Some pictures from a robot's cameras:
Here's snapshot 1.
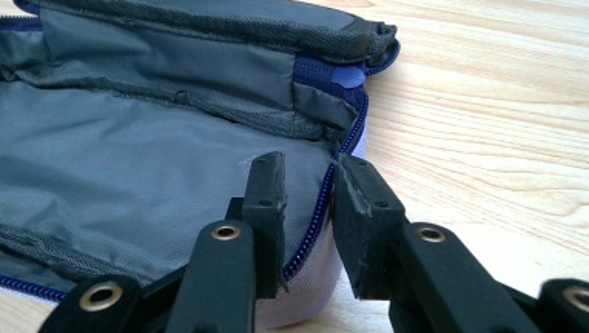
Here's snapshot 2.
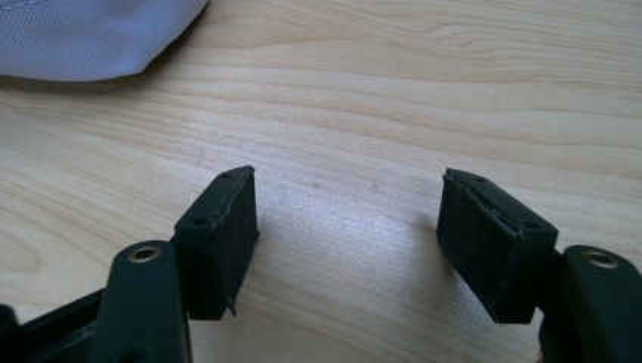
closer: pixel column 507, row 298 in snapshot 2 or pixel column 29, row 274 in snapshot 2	pixel column 507, row 298 in snapshot 2
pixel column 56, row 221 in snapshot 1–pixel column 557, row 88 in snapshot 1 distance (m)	0.258
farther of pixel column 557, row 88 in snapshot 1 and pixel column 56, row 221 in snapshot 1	pixel column 557, row 88 in snapshot 1
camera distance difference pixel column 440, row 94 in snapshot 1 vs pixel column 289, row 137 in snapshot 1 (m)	0.029
